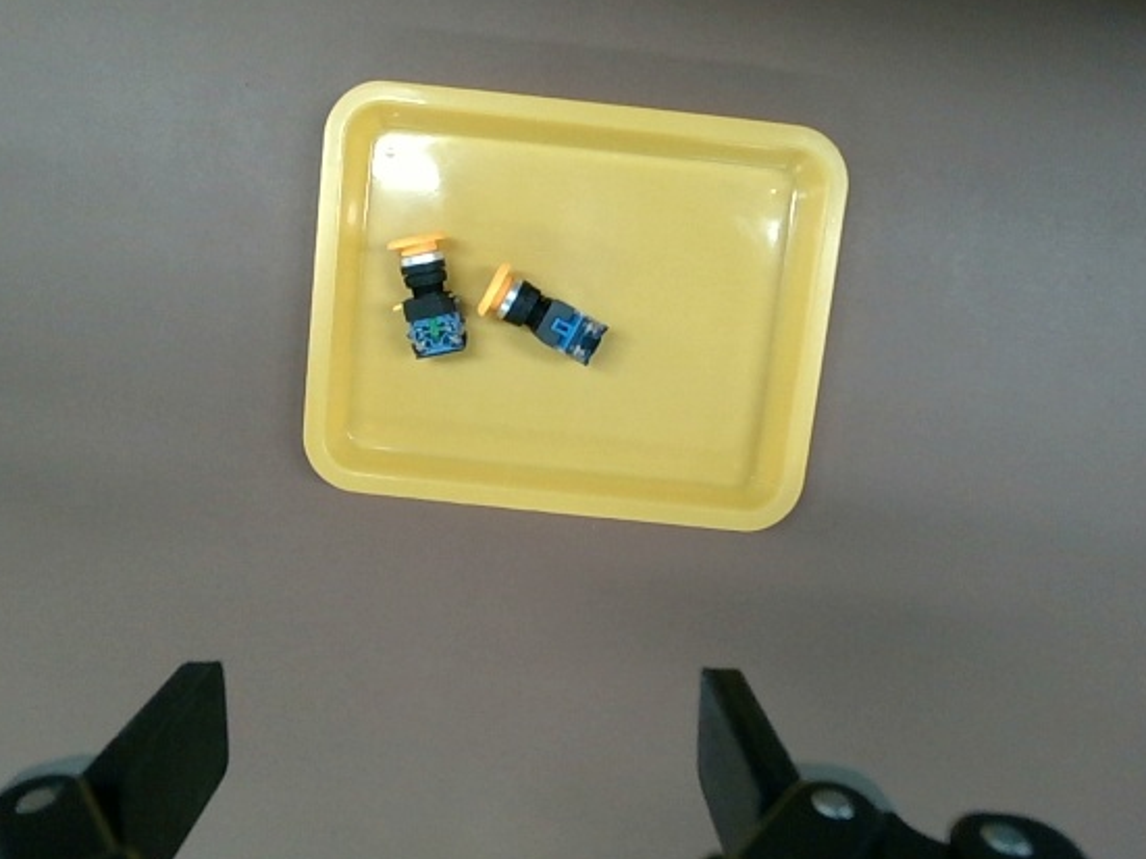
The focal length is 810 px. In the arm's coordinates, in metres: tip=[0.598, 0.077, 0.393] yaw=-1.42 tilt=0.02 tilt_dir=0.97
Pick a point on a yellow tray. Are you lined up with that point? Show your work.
Yellow tray: at (706, 306)
Going straight down, the gripper lands at: (512, 420)
Error right in the image ≈ 0.133 m
Error up in the image ≈ 0.078 m
Image right, in the arm's axes = (cos(yaw), sin(yaw)) = (cos(-1.42), sin(-1.42)) = (0.150, -0.989)
Image up, in the arm's axes = (-sin(yaw), cos(yaw)) = (0.989, 0.150)
Move = error right · image right + error up · image up = 0.133 · (0.150, -0.989) + 0.078 · (0.989, 0.150) = (0.097, -0.120) m
New position = tip + move = (0.598, 0.077) + (0.097, -0.120) = (0.695, -0.043) m
Distance to move = √(0.097² + (-0.120)²) = 0.154 m
Lined up (within 0.02 m)? 0.154 ≥ 0.02, so no
